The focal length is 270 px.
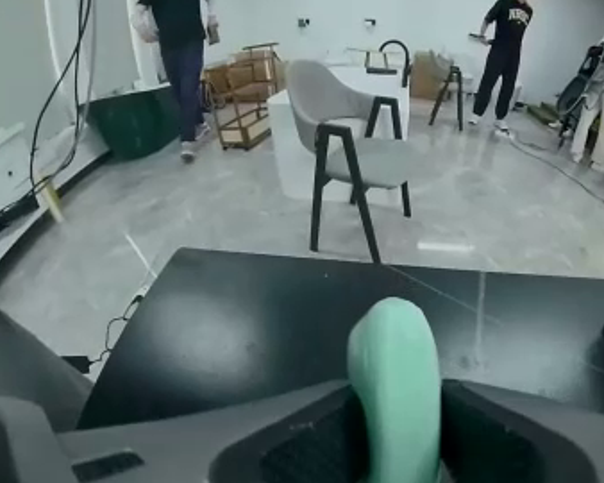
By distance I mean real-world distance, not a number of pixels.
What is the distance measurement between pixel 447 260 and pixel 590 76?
8.741 ft

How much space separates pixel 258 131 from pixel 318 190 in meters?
1.681

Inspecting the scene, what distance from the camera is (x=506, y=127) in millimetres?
2416

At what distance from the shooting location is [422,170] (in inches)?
72.73

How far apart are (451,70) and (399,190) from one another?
6.248 ft

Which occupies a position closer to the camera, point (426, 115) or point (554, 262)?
point (554, 262)

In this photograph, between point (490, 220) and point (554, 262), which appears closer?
point (554, 262)

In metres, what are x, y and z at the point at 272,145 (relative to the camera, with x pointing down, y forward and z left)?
(-0.814, 2.363, 0.279)

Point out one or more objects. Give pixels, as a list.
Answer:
- black worktop (231,321)
- soap (395,398)

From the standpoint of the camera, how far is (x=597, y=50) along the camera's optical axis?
117.6cm

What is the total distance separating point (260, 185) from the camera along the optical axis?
1879 millimetres

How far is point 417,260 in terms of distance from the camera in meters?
1.193

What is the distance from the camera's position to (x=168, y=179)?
216.6cm

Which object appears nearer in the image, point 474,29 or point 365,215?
point 365,215

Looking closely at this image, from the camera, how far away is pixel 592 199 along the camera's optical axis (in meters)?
1.313

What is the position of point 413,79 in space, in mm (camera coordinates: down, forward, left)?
(-2488, 3460, -1491)

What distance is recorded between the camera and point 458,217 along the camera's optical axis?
1.392m

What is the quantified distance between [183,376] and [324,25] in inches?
207.05
